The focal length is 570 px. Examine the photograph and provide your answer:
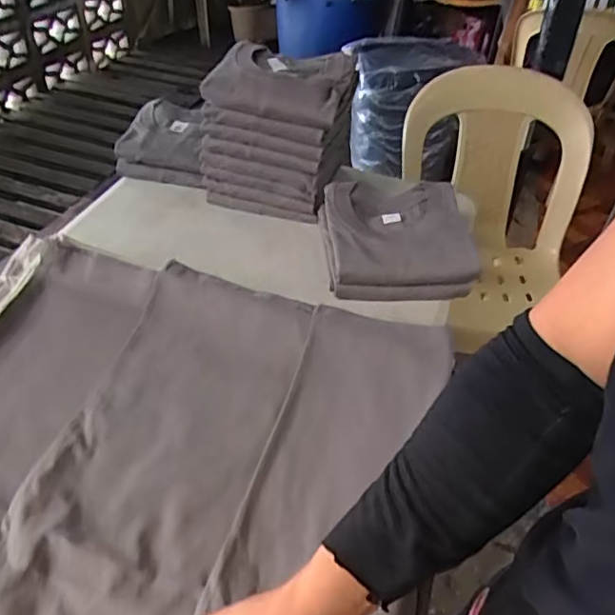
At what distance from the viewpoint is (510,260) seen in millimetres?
1489

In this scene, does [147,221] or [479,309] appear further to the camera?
[479,309]

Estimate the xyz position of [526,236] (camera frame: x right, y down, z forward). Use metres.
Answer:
(0.984, -0.318, 2.573)

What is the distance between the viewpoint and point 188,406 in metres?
0.62

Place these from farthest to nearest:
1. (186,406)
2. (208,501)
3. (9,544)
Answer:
(186,406), (208,501), (9,544)

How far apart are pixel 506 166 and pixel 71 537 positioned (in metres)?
1.36

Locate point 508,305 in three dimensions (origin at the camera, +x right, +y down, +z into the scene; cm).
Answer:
(48.2, -0.6, 137.2)

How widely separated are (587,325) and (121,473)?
434 millimetres

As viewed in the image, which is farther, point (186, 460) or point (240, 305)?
point (240, 305)

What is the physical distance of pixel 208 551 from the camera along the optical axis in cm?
49.2

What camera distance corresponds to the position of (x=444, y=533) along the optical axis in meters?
0.35

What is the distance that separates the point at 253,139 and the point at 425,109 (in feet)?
2.02

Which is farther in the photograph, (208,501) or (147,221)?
(147,221)

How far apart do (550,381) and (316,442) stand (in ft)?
0.96

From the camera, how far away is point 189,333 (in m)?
0.67

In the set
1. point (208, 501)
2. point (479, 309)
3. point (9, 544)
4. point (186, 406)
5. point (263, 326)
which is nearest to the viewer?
point (9, 544)

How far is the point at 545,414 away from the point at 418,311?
497 mm

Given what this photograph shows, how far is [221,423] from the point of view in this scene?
0.61 meters

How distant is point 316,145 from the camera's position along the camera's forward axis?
2.830 ft

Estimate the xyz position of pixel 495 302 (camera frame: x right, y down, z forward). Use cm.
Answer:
(45.4, -1.3, 138.5)

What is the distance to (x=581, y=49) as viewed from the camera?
2.01m

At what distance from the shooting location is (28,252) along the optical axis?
2.489ft

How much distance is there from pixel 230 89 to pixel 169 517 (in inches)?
24.03
